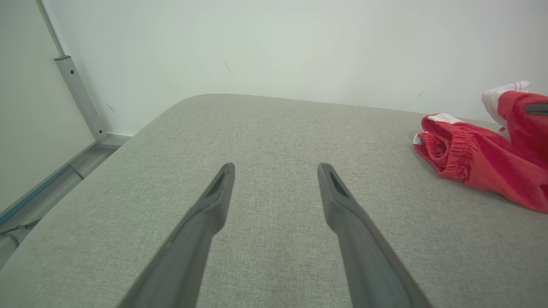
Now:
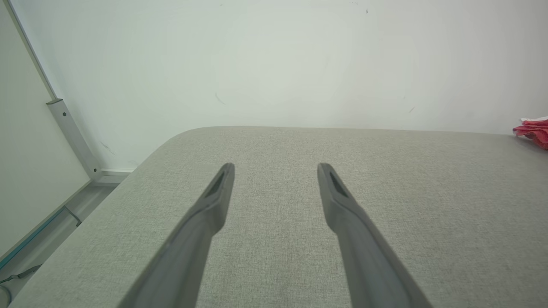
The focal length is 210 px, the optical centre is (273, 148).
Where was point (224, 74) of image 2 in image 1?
[236, 46]
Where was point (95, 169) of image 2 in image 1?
[100, 131]
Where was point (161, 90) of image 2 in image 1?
[171, 57]
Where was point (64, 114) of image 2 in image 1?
[72, 71]
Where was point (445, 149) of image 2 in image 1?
hidden
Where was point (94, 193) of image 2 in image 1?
[99, 155]
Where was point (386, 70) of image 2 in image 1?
[403, 59]
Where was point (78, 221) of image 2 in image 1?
[82, 180]
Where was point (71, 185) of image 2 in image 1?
[76, 144]
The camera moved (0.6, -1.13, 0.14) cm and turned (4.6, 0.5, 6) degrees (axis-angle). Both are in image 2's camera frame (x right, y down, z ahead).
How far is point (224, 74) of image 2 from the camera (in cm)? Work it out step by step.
In image 1: (236, 46)
Lens distortion: small
Without the rotation = (236, 46) rotated by (-4.6, -0.5, -6) degrees = (226, 70)
Parallax in y = 70 - 74 = -4 px, too small to triangulate
Depth: about 57.6 cm
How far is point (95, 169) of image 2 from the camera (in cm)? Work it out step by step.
In image 1: (100, 131)
Lens distortion: too large to triangulate
Depth: about 73.2 cm
